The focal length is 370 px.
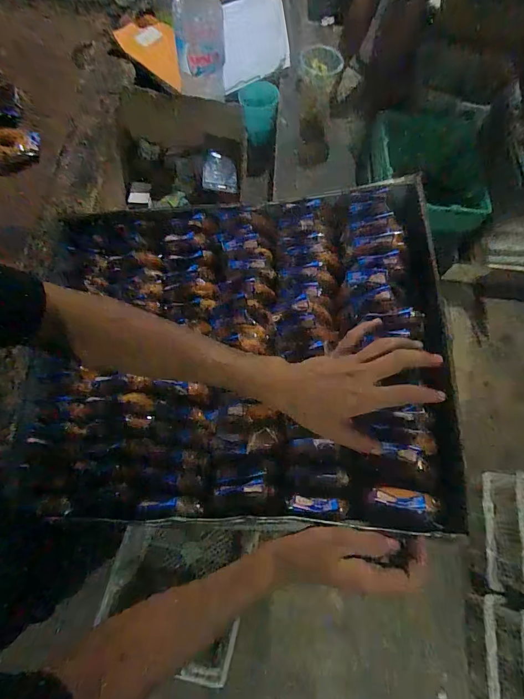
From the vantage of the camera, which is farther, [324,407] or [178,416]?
[178,416]

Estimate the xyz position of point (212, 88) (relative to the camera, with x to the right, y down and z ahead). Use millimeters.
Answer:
(-106, -556, 793)

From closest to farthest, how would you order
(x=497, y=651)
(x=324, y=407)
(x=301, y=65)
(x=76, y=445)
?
(x=324, y=407) < (x=76, y=445) < (x=301, y=65) < (x=497, y=651)

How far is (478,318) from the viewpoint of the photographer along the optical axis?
1.636m

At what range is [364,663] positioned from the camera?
1.161m

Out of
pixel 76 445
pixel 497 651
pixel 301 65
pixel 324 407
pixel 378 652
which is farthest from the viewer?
pixel 378 652

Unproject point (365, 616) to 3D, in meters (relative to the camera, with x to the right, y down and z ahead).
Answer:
(0.343, 0.882, 1.230)

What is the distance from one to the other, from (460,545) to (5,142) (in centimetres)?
167.3

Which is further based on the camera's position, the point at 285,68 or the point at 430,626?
the point at 430,626

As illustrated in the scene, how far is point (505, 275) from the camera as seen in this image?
5.307ft

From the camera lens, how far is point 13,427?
499mm

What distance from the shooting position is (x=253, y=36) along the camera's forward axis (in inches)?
30.87

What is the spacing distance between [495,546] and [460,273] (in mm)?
1077

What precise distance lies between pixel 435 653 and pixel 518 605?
34.6 centimetres

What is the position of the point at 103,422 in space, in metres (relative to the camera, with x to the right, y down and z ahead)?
(-0.217, 0.101, 0.511)

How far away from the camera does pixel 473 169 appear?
1311mm

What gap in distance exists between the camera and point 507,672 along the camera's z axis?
1023mm

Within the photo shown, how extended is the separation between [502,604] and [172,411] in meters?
1.197

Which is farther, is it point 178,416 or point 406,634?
point 406,634

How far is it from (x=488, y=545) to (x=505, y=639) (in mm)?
237

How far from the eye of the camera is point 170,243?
555 mm

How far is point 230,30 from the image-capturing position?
2.586 feet

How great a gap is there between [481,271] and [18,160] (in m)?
1.701
